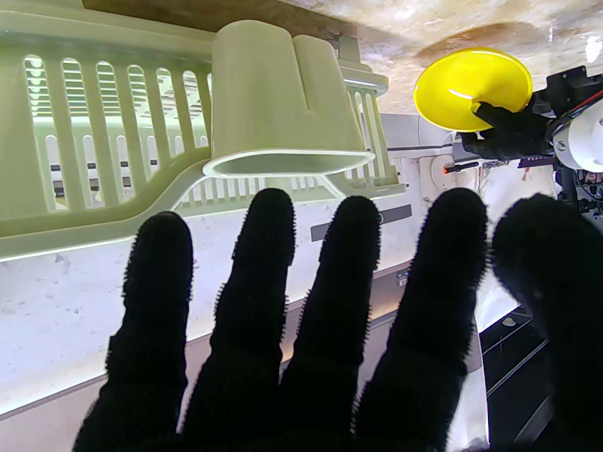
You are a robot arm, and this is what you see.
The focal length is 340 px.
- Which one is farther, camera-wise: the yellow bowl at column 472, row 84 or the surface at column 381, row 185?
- The yellow bowl at column 472, row 84.
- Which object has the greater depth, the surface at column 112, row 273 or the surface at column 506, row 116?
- The surface at column 112, row 273.
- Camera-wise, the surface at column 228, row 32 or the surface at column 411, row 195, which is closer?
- The surface at column 228, row 32.
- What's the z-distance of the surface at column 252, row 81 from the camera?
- Around 0.236m.
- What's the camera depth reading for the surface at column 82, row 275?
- Around 0.539m.
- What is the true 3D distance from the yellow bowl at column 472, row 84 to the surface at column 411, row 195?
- Around 0.467m.
